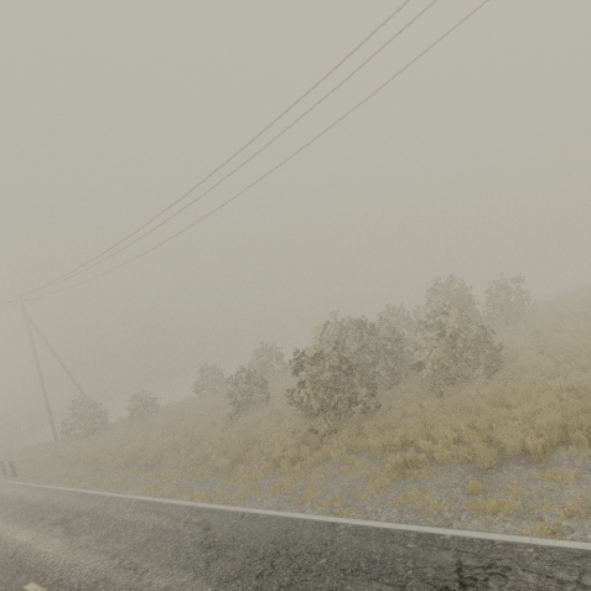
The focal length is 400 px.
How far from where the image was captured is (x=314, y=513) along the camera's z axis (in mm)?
8823

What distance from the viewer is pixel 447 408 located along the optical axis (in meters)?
11.7

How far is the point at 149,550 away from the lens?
924 cm

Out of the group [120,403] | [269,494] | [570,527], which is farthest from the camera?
[120,403]

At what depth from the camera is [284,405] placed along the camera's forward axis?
19079mm

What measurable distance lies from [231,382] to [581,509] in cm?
1658

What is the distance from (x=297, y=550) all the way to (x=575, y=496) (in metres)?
5.05

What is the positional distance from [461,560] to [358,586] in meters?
1.61

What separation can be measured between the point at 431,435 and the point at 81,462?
20288 mm

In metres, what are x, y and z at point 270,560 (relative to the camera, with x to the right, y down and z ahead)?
(-0.45, 4.97, 7.34)

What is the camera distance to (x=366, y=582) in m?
5.97

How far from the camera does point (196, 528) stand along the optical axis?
9645 mm

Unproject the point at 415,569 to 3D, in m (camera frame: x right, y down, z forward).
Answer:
(1.85, 4.21, 5.92)

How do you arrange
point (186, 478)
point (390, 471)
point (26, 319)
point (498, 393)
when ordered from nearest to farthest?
point (390, 471), point (498, 393), point (186, 478), point (26, 319)

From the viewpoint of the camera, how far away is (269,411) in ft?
60.5

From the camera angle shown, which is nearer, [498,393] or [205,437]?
[498,393]

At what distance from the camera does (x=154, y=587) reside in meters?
7.67

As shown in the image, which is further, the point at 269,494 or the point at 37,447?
the point at 37,447

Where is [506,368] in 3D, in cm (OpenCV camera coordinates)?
(762, 267, 1394)

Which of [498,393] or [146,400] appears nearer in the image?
[498,393]

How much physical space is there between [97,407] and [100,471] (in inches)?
559
